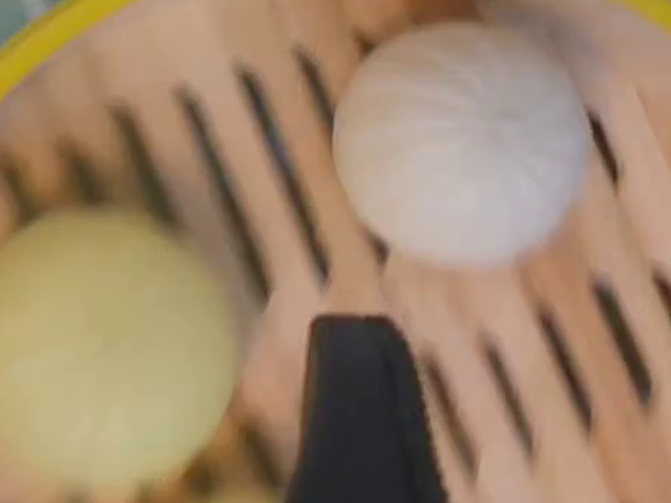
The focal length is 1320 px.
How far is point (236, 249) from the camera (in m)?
0.277
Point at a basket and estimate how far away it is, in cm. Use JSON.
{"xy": [661, 373], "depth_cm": 28.9}
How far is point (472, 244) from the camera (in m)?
0.260
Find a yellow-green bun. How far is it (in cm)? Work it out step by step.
Location: (95, 351)
Opposite edges: (96, 208), (96, 490)
Size in pixels = 490 - 208 = 282 px
Real size ≈ 5.1 cm
Depth = focal length · real size / size in pixels = 1320 · 5.1 / 282 = 23.9 cm
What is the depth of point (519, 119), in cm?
25.4
